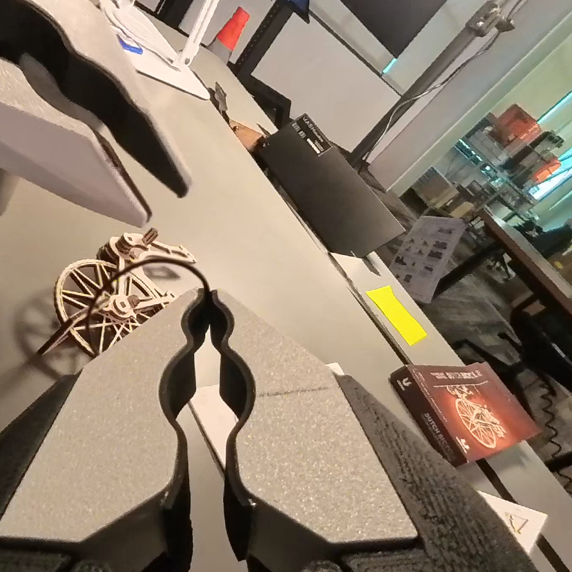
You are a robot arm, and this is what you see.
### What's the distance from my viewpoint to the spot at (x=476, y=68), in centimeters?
517.6 centimeters

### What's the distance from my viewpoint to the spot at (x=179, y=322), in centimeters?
11.1 centimeters

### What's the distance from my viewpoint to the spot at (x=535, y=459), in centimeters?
55.0 centimeters

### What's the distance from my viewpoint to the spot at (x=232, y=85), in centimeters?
80.0 centimeters

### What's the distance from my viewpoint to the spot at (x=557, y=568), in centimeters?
39.7 centimeters

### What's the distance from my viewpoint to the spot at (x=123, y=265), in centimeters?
23.8 centimeters

